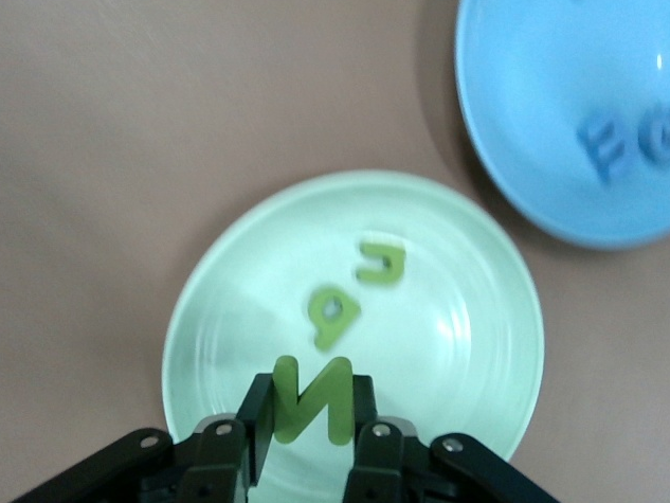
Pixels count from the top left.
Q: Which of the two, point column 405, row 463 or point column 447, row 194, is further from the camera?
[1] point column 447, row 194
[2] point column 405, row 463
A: [1]
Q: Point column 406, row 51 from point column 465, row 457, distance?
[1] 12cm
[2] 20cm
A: [2]
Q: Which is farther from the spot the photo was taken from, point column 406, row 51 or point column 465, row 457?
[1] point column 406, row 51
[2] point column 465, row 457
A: [1]
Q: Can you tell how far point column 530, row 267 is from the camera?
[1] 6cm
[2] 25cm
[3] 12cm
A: [2]
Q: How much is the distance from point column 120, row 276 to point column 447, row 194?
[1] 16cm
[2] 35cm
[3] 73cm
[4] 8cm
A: [1]
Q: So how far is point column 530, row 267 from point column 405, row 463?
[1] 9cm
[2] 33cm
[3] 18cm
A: [3]
